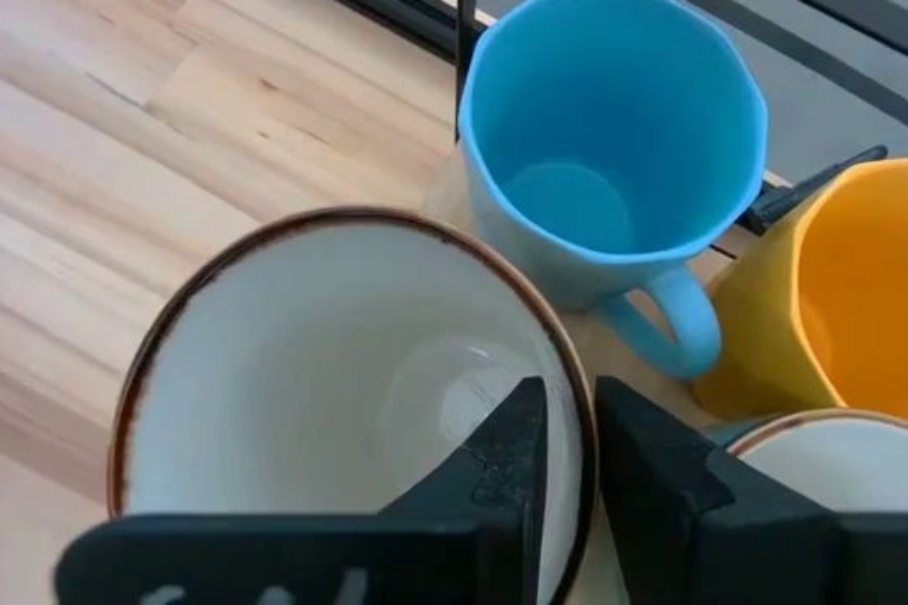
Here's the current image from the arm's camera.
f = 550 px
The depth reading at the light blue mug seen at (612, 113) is 205 millimetres.
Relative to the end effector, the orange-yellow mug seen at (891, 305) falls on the right.
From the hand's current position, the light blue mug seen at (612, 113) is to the right.
